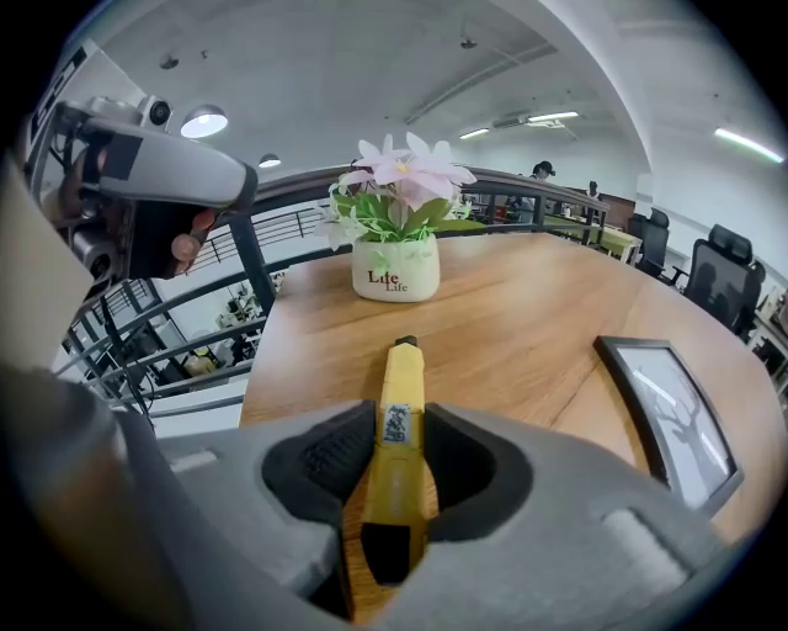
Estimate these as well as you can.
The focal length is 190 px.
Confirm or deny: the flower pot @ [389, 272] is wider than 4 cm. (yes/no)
yes
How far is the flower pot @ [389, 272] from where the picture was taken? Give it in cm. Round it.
23
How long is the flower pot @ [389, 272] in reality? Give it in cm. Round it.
12
